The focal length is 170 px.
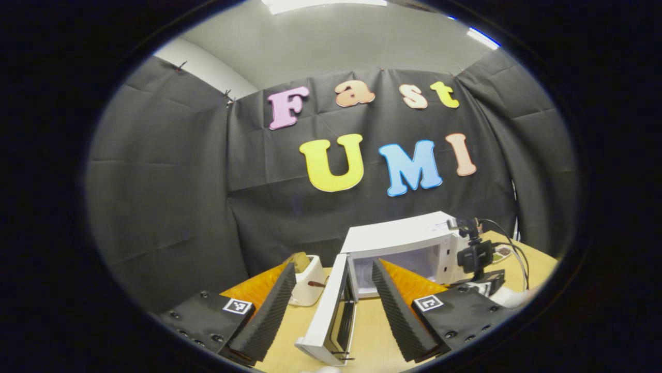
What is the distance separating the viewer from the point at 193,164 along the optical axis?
64.7cm

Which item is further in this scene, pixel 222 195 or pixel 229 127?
pixel 229 127

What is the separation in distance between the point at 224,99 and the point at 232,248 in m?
1.226

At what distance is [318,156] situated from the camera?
92.3cm

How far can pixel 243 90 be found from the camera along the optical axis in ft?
6.252

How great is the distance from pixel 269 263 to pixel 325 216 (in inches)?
19.30

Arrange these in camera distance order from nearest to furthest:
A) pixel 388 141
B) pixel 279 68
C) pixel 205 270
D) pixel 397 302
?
pixel 397 302, pixel 205 270, pixel 388 141, pixel 279 68

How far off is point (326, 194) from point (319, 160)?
219 mm

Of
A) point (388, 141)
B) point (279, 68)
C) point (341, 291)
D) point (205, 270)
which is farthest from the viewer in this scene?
point (279, 68)

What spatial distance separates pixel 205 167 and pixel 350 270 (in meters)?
0.912

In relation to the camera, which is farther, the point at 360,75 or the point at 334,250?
the point at 360,75

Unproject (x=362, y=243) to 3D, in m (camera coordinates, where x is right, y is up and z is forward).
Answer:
(0.106, -0.209, 0.514)

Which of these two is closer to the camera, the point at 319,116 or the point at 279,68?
the point at 319,116

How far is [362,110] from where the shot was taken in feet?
3.103

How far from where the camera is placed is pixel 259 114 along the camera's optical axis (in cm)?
98.9

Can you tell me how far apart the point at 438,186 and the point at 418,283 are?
0.985 meters

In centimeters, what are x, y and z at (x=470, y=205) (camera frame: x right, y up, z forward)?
(94.1, -13.4, 80.8)

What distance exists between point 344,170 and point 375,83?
2.647 ft

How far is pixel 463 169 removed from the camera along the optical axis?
0.835m

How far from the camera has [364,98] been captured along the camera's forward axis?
37.53 inches

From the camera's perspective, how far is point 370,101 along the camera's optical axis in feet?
3.095

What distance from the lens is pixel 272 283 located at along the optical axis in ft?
0.332

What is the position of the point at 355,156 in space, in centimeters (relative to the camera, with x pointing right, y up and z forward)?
(14.4, 20.6, 91.3)
